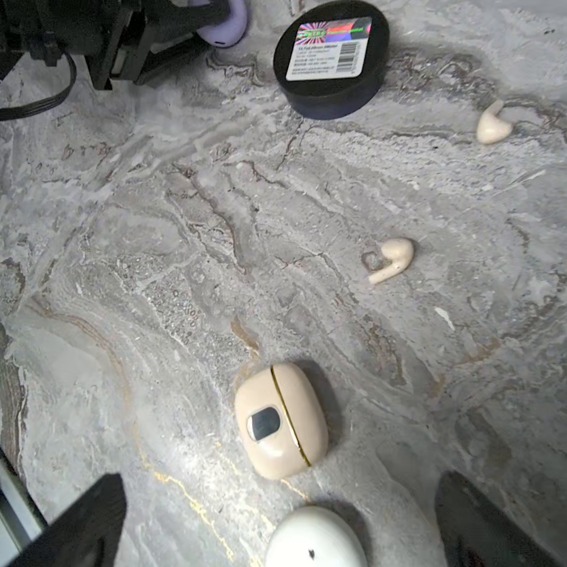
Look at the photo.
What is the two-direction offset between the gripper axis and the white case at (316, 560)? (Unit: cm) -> 1.5 to the right and 8.8 down
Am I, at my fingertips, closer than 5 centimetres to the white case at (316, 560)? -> No
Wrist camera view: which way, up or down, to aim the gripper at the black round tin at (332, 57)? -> up
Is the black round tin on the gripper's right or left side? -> right
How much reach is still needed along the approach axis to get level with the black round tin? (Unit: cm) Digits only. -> 22.8
